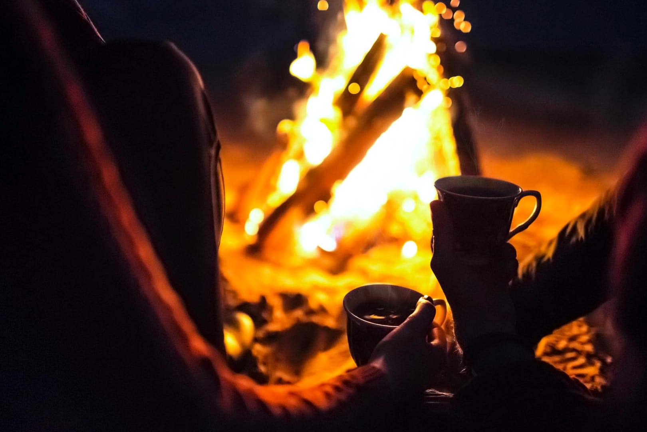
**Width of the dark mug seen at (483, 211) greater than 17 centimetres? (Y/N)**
N.

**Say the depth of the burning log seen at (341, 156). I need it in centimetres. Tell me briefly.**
Roughly 140.2 centimetres.

